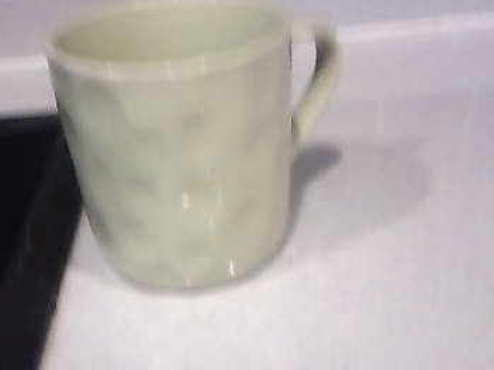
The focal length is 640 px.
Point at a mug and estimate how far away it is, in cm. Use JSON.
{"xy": [183, 131], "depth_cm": 21.9}
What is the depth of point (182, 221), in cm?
24.2
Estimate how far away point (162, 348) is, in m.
0.236
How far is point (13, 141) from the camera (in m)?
0.394
